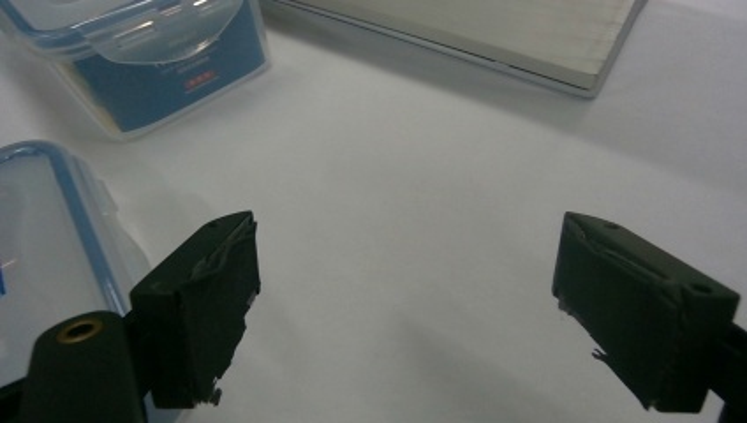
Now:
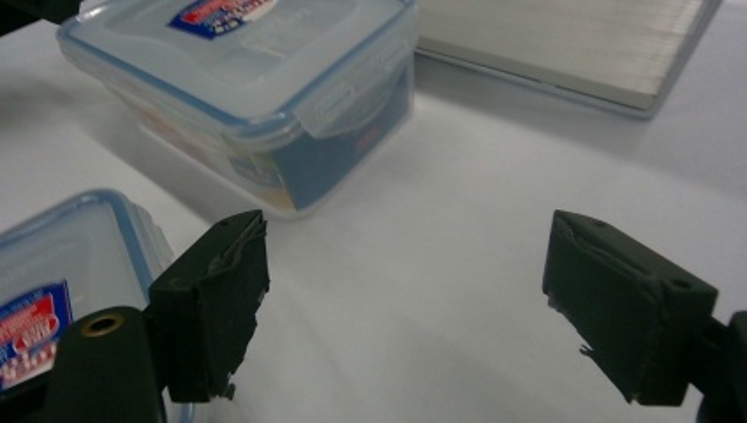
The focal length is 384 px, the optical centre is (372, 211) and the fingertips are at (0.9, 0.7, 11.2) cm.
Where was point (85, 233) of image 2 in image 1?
[17, 184]
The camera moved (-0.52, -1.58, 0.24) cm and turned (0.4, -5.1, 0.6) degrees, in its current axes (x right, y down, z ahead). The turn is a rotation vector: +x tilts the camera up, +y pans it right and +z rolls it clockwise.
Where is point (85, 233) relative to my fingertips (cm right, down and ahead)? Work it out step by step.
In image 1: (17, 184)
Lens distortion: small
Corrected for the turn = (17, 184) rotated by (-0.4, 5.1, -0.6) degrees = (76, 192)
Shift in y = 192 - 233 = -41 px
Pixels from centre = 192 - 211 = -19 px
Depth = (focal length × move down - pixels from centre × move ahead) / shift = (384 × (-1.58) - (-19) × 0.24) / (-41) = (-606.72 - (-4.56)) / (-41) = -602.16 / (-41) = 14.7 cm
Right of the camera = (x - centre x) × depth / focal length = (85 - 372) × 14.7 / 384 = -11.0 cm
Down from the camera = (y - centre y) × depth / focal length = (233 - 211) × 14.7 / 384 = 0.8 cm
Offset = (right, down, depth) - fingertips = (-11.0, 0.8, 14.7) - (0.9, 0.7, 11.2) = (-11.9, 0.1, 3.5) cm
If I closed now, would that point be between the fingertips? no
